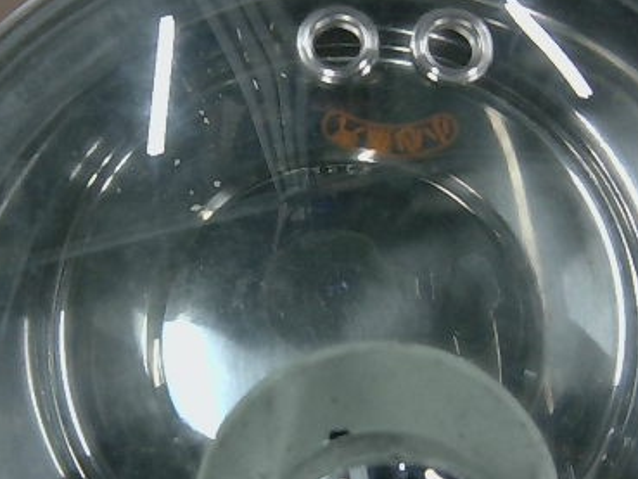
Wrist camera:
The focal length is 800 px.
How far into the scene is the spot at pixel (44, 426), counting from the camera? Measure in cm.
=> 22.3
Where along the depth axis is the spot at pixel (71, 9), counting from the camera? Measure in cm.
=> 16.9
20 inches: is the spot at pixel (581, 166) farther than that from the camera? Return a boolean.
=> False
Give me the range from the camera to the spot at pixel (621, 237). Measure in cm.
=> 24.1
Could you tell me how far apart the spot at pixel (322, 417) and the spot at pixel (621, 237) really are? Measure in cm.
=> 13.5
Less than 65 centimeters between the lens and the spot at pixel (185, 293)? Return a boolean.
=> True
